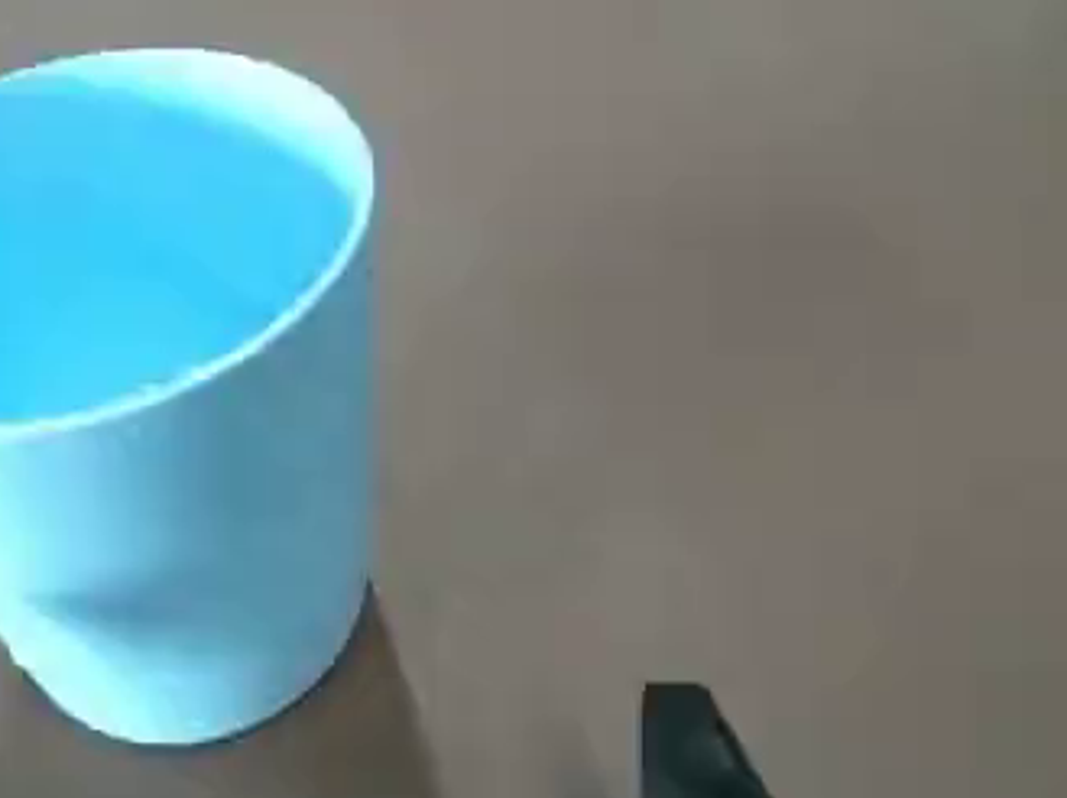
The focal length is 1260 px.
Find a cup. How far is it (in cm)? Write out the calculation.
Location: (69, 306)
Endpoints: (65, 708), (71, 59)
Span in the image = √((71 - 65)² + (708 - 59)²) = 649 px
Real span ≈ 9.5 cm
Distance from the camera = focal length · real span / span in the image = 1260 · 9.5 / 649 = 18.4 cm
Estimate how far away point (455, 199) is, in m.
0.286
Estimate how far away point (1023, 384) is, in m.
0.226
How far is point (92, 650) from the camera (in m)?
0.167
